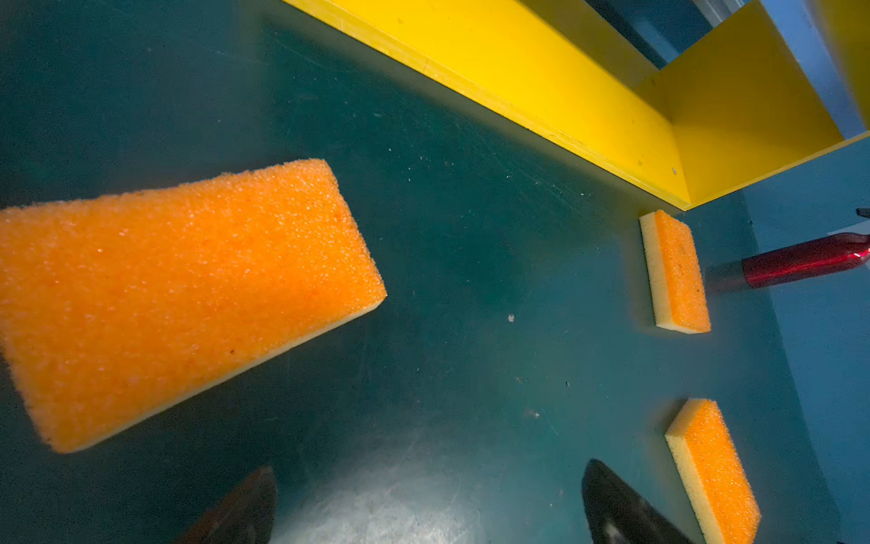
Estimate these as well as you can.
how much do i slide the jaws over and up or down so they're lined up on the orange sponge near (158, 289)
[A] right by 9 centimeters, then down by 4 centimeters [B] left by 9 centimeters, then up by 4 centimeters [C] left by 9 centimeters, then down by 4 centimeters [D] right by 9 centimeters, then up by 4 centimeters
[B]
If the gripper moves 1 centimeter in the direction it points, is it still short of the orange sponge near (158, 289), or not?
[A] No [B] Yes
[B]
